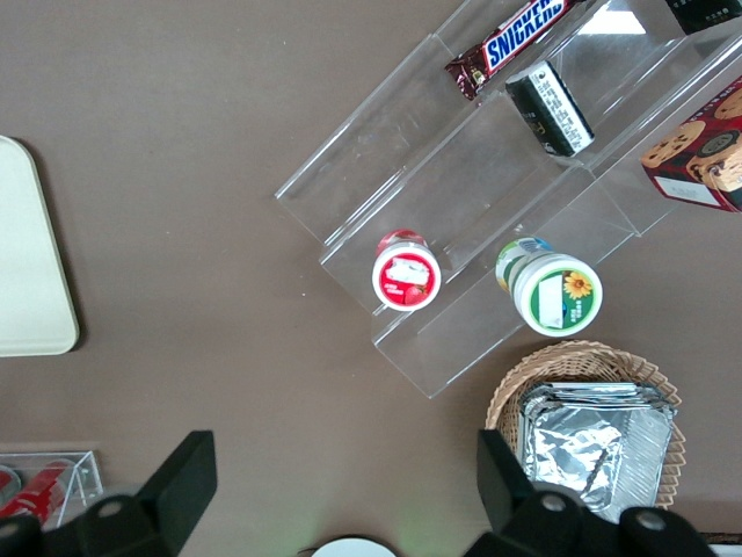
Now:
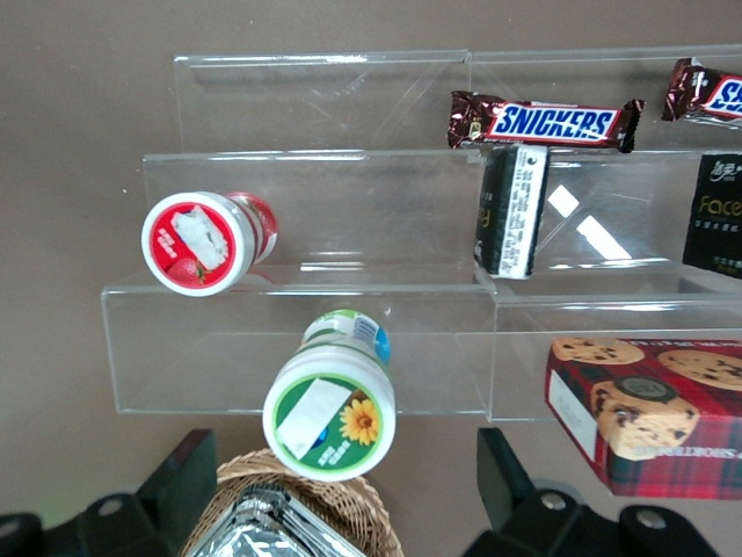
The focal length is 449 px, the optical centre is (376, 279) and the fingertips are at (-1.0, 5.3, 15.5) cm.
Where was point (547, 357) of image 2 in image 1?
[645, 172]
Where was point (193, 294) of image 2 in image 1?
[426, 303]
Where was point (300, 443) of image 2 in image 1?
[556, 319]
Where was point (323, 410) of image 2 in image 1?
[554, 294]
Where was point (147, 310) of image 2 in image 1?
[404, 333]
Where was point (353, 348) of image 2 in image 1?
[539, 257]
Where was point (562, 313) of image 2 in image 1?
[632, 138]
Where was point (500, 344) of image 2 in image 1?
[605, 186]
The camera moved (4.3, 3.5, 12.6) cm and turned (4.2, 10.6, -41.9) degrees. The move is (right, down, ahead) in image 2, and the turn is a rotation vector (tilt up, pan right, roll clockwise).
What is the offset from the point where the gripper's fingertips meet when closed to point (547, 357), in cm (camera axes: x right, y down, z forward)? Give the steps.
In image 1: (645, 172)
Lens distortion: small
Corrected for the turn = (645, 172) rotated by (-4.2, -10.6, 41.9) degrees = (540, 372)
Shift in y = 372 - 357 = 15 px
Pixels from centre = 372 - 279 = 93 px
Depth = (focal length * move down - pixels from centre * move ahead) / shift = (449 * 3.5 - 93 * 12.6) / 15 = (1571.5 - 1171.8) / 15 = 399.7 / 15 = 26.6 cm
Right of the camera = (x - centre x) * depth / focal length = (547 - 376) * 26.6 / 449 = 10.1 cm
Down from the camera = (y - centre y) * depth / focal length = (357 - 279) * 26.6 / 449 = 4.6 cm
From the fingertips = (right, down, depth) - fingertips = (10.1, 4.6, 26.6) - (-1.0, 5.3, 15.5) = (11.1, -0.7, 11.1) cm
Would the fingertips close on that exact spot? no
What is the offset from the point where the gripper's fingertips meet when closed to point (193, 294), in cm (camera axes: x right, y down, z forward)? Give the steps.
In image 1: (426, 303)
Lens distortion: small
Corrected for the turn = (426, 303) rotated by (-4.2, -10.6, 41.9) degrees = (309, 332)
Shift in x = 309 - 193 = 116 px
Pixels from centre = 309 - 376 = -67 px
Depth = (focal length * move right - pixels from centre * move ahead) / shift = (449 * 4.3 - (-67) * 12.6) / 116 = (1930.7 - (-844.2)) / 116 = 2774.9 / 116 = 23.9 cm
Right of the camera = (x - centre x) * depth / focal length = (193 - 376) * 23.9 / 449 = -9.7 cm
Down from the camera = (y - centre y) * depth / focal length = (294 - 279) * 23.9 / 449 = 0.8 cm
From the fingertips = (right, down, depth) - fingertips = (-9.7, 0.8, 23.9) - (-1.0, 5.3, 15.5) = (-8.7, -4.5, 8.4) cm
Would the fingertips close on that exact spot? no
